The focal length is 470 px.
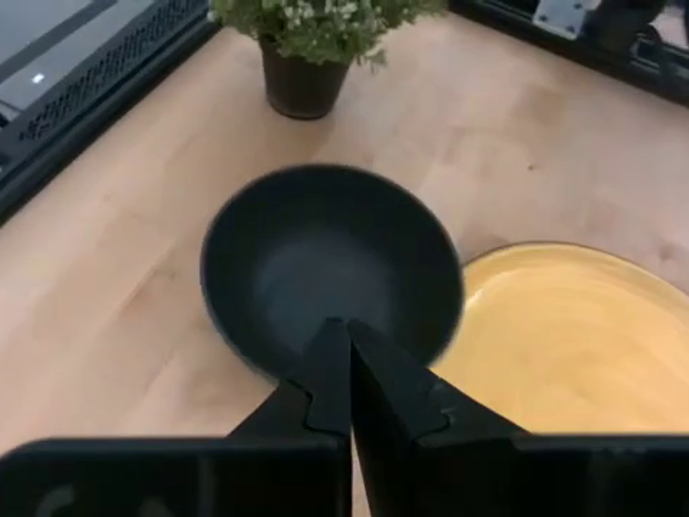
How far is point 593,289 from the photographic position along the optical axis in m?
0.37

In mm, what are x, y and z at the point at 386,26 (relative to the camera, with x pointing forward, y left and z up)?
(310, -27, 153)

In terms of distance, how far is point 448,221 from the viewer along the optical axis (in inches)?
15.49

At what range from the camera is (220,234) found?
268 mm

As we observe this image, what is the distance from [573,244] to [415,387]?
339mm

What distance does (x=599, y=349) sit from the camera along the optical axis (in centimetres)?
34.9

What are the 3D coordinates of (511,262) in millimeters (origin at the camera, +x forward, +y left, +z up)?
(357, -124, -3)

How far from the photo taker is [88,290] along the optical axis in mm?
304

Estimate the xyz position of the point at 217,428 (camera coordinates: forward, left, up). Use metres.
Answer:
(0.276, 0.078, -0.104)

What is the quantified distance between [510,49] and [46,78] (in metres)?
1.61

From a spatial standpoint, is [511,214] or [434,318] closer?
[434,318]

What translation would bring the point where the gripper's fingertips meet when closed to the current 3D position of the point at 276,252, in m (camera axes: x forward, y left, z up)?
(0.200, 0.047, 0.024)

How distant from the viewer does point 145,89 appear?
403 mm

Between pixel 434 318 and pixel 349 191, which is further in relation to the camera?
pixel 349 191

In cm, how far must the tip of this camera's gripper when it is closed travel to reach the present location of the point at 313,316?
19.6

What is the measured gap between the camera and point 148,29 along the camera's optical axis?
0.45m

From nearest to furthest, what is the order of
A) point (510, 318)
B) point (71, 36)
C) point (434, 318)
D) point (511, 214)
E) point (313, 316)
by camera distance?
point (434, 318)
point (313, 316)
point (510, 318)
point (511, 214)
point (71, 36)

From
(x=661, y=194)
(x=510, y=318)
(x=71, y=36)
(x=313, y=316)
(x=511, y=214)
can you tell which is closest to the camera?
(x=313, y=316)

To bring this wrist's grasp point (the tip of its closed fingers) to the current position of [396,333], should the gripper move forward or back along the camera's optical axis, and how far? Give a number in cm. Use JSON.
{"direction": "forward", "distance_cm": 18.3}

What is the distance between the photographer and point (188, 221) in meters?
0.35

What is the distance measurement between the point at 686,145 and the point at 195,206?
19.44 inches

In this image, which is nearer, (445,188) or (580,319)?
(580,319)

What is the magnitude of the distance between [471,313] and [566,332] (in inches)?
2.93

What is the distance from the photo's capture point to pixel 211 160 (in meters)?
0.38

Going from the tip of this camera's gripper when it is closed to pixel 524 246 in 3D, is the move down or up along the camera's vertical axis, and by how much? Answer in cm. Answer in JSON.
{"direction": "up", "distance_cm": 2.9}

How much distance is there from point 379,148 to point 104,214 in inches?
9.39

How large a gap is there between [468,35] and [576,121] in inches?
6.09
